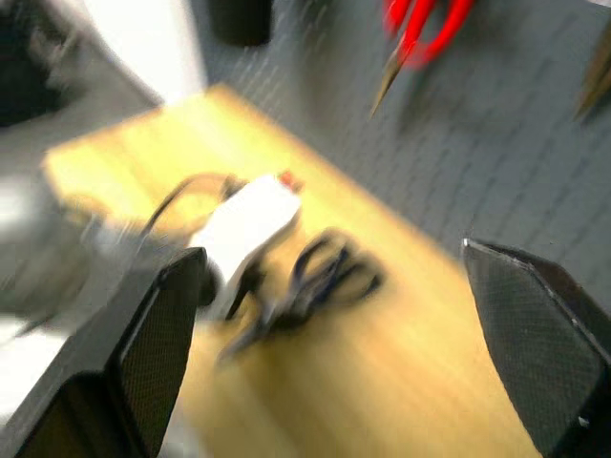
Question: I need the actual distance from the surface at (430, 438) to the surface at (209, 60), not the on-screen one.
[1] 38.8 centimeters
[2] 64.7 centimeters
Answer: [2]

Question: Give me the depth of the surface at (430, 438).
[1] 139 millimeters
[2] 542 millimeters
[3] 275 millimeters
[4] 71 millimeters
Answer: [3]

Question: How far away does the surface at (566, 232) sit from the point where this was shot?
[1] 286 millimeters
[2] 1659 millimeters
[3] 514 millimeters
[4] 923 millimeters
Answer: [1]

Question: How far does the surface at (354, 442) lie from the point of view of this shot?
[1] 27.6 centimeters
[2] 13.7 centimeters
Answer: [1]

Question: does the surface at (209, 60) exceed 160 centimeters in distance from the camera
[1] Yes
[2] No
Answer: [2]

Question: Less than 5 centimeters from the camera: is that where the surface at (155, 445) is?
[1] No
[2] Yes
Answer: [1]

